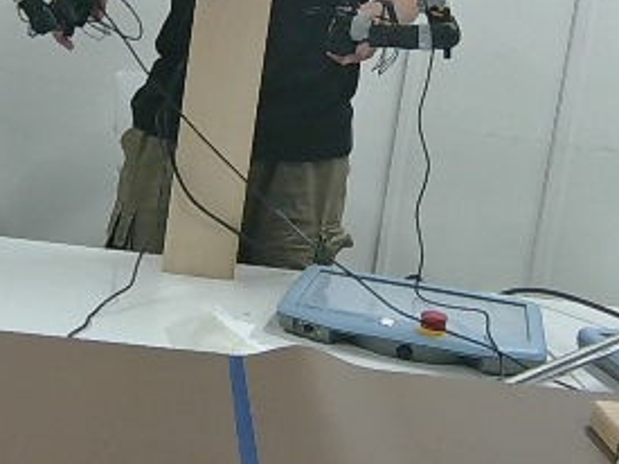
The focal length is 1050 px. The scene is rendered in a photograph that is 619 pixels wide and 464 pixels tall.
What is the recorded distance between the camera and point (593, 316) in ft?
4.641

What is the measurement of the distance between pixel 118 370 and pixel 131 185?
1.081 meters

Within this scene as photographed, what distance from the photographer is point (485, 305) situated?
128.6 cm

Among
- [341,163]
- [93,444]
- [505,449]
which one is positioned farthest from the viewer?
[341,163]

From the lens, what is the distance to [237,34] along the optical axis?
130.4 centimetres

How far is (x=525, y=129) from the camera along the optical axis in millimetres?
2743

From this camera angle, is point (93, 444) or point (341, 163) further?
point (341, 163)

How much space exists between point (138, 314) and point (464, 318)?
1.217ft

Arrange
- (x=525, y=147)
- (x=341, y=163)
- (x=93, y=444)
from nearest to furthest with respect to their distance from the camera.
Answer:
(x=93, y=444)
(x=341, y=163)
(x=525, y=147)

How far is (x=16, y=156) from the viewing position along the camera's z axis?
260.8 centimetres

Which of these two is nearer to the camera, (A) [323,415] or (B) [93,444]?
(B) [93,444]

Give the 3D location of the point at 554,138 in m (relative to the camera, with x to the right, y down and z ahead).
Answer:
(0.647, -0.247, 2.752)

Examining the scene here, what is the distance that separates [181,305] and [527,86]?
1.724 meters

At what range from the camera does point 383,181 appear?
2.721 meters

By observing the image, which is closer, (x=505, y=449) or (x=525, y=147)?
(x=505, y=449)

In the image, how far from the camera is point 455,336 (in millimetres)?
1140

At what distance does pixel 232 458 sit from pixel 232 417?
58 millimetres

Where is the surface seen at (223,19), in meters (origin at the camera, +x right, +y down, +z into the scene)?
(-0.108, -0.267, 1.297)

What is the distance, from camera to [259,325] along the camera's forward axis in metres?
1.184

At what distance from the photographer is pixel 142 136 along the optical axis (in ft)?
5.587

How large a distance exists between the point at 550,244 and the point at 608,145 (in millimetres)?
306

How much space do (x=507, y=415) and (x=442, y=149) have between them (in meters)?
2.050

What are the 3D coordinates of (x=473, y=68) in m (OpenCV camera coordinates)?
(0.426, -0.423, 2.687)
